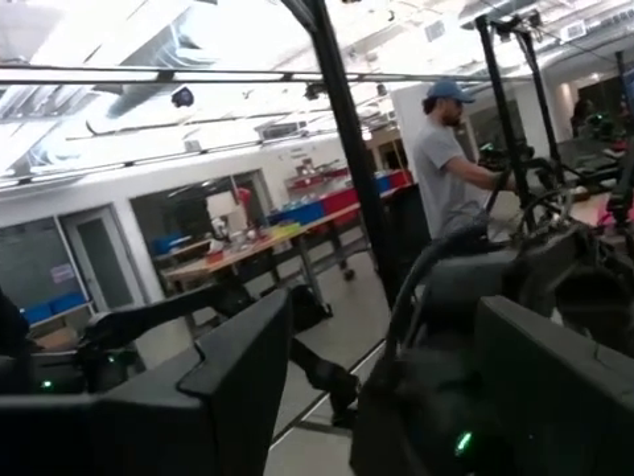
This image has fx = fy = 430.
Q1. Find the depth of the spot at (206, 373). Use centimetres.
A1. 6.6 centimetres

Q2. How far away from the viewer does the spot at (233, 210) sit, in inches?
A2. 153.8 inches

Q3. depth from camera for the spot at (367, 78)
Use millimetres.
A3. 5056 millimetres

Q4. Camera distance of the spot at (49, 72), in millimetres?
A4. 2492 millimetres

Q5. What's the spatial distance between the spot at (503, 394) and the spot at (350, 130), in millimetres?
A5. 709 millimetres

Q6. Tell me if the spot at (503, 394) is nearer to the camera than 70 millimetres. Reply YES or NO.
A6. NO

